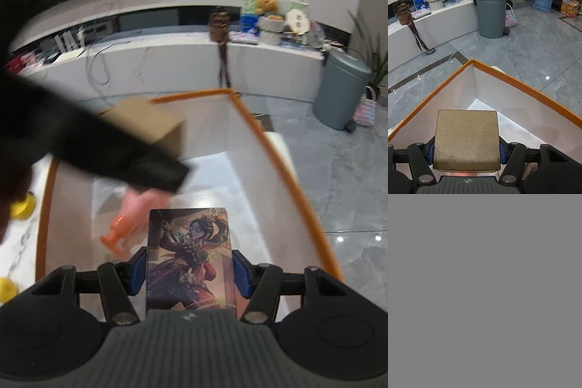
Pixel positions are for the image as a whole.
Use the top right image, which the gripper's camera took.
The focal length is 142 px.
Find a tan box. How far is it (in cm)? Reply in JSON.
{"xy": [466, 138], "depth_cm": 11.5}
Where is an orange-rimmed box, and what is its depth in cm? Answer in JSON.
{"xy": [524, 86], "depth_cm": 18.6}
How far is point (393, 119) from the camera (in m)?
0.799
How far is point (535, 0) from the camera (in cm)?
147.5
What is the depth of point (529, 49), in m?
1.024
